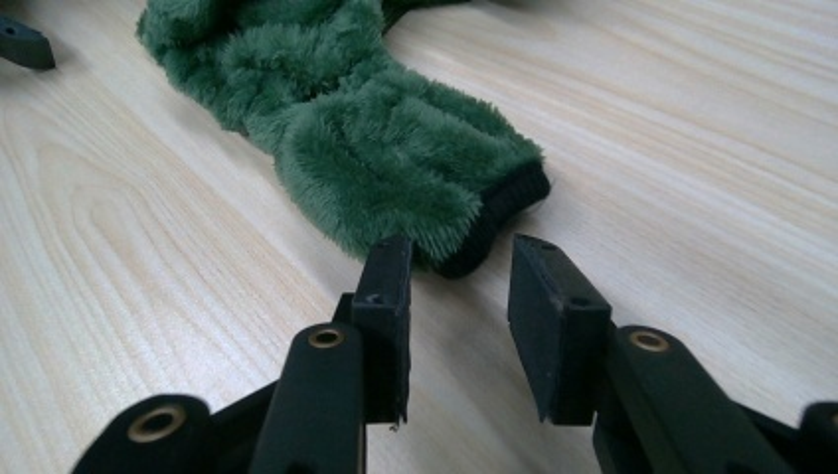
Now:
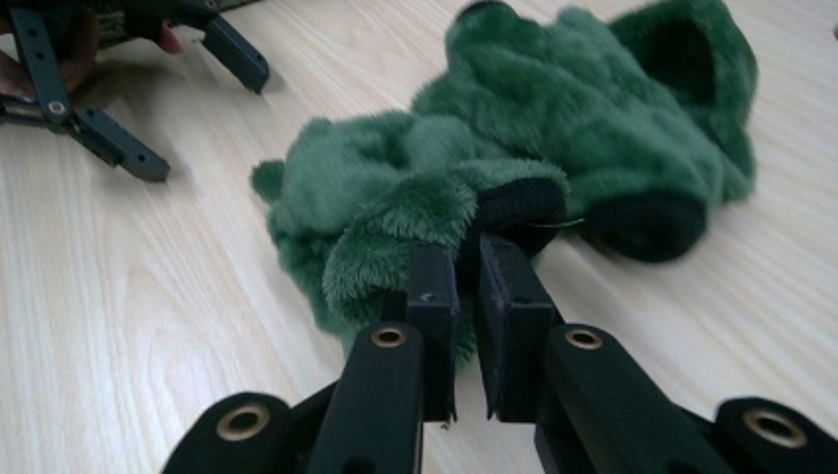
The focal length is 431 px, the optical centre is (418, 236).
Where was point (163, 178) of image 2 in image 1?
[51, 64]
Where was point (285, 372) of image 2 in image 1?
[205, 184]
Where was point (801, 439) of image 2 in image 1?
on the gripper
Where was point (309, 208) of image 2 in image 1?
[173, 2]
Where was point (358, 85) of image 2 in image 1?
out of view
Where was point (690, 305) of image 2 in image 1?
[599, 25]
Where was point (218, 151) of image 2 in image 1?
[105, 28]
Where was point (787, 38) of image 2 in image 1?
out of view
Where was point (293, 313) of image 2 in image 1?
[204, 136]
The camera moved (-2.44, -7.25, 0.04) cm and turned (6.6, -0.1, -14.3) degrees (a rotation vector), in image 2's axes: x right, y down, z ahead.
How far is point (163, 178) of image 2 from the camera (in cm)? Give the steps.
Same point in image 1: (51, 64)
Lens distortion: small
With the camera's turn undone = (51, 64) rotated by (-6.6, 0.1, 14.3) degrees = (115, 39)
Shift in y = 39 − 178 = -139 px
Pixels from centre = 39 − 236 = -197 px
Depth = (focal length × move down − pixels from centre × move ahead) / shift = (431 × (-7.25) − (-197) × 0.04) / (-139) = (-3124.75 − (-7.88)) / (-139) = -3116.87 / (-139) = 22.4 cm
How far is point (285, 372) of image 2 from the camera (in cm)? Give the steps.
Same point in image 1: (205, 184)
Lens distortion: small
With the camera's turn undone = (205, 184) rotated by (-6.6, 0.1, 14.3) degrees = (222, 183)
Shift in y = 183 − 372 = -189 px
Pixels from centre = 183 − 236 = -53 px
Depth = (focal length × move down − pixels from centre × move ahead) / shift = (431 × (-7.25) − (-53) × 0.04) / (-189) = (-3124.75 − (-2.12)) / (-189) = -3122.63 / (-189) = 16.5 cm
